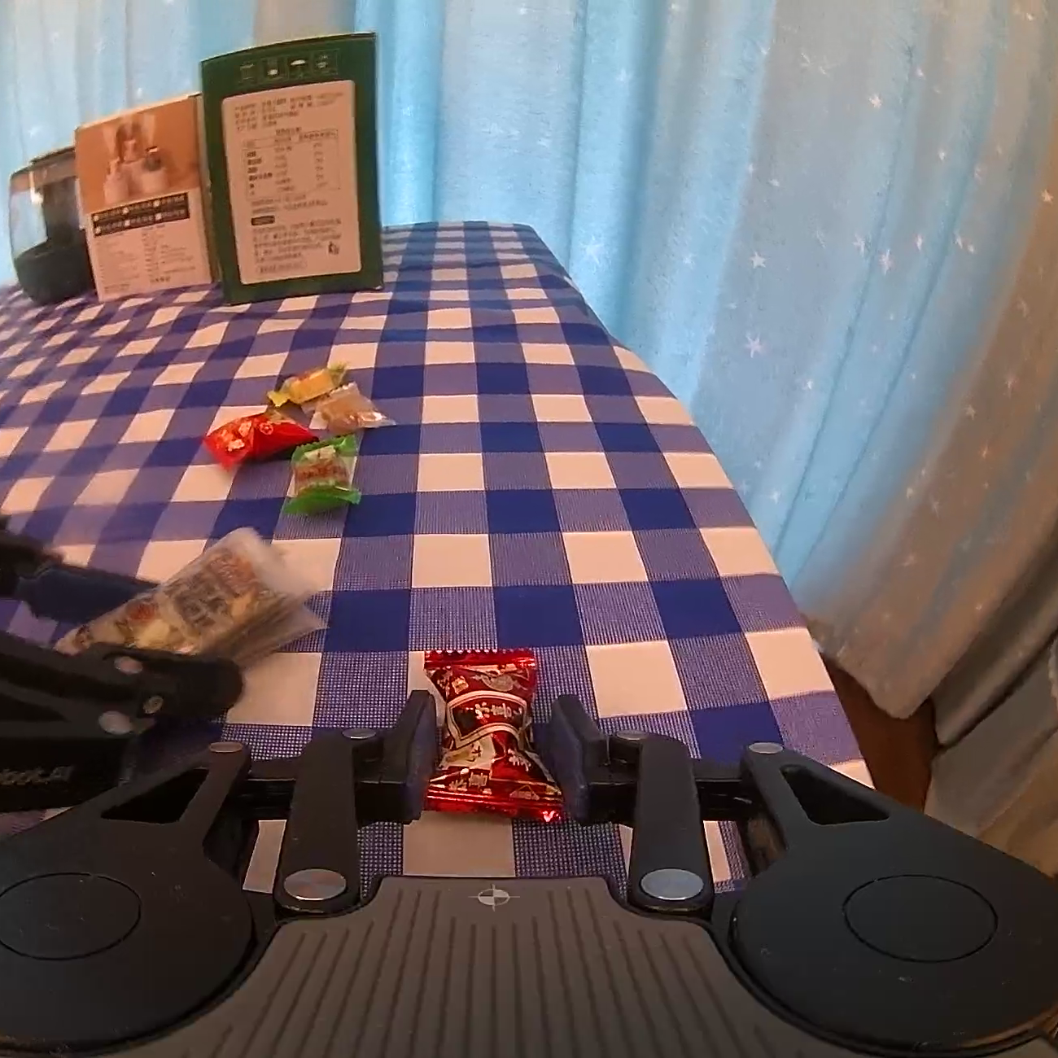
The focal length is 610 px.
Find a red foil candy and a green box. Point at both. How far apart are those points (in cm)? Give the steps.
Red foil candy: at (491, 769), depth: about 13.8 cm
Green box: at (292, 108), depth: about 31.8 cm
Difference in the image plane: about 38.9 cm
Depth difference = 31.8 - 13.8 = 18.0 cm
Total distance = sqrt(difference in the image plane^2 + depth difference^2) = sqrt(38.9^2 + 18.0^2) = 42.9 cm
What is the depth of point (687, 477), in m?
0.264
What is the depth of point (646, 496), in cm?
25.2
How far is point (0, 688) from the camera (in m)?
0.079
